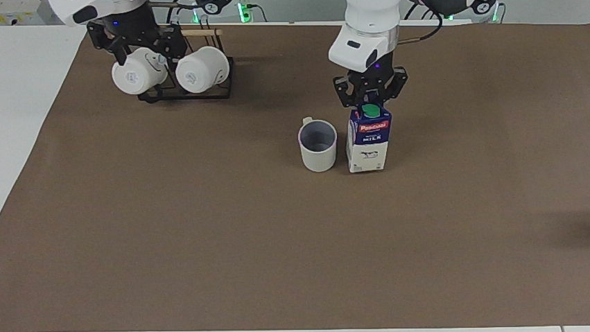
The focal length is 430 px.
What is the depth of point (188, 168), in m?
0.967
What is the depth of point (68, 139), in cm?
99.8
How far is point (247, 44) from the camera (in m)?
1.200
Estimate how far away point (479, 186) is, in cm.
95.6
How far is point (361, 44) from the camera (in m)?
0.658
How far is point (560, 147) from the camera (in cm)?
101.5
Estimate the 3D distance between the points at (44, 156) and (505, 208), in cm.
104.4
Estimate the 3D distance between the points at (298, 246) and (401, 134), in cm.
35.9
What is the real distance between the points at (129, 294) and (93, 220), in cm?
18.5
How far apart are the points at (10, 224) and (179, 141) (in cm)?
36.2
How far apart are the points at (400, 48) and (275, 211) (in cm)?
57.0
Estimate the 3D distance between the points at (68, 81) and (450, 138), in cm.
98.5
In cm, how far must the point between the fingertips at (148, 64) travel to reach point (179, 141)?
28.5
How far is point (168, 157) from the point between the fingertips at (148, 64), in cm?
28.7
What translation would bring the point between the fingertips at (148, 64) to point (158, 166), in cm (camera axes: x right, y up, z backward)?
-6.5, -21.4, -18.8
